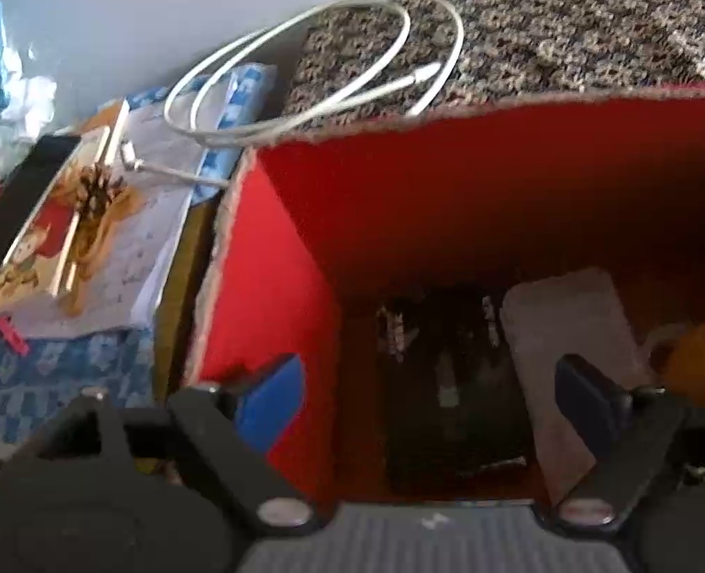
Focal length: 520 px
Prompt: Work out how far the red cardboard box at (284, 275) is from the camera's viewpoint. Measure in centimetres.
Response: about 20 cm

Prompt: Estimate the true distance between pixel (455, 248) and pixel (456, 452). Measure in centimetres.
Response: about 9 cm

Prompt: Locate a pale flat slab and estimate the distance from the camera (centimetres).
Response: (568, 324), 19 cm

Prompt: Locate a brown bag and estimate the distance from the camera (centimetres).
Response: brown bag not visible

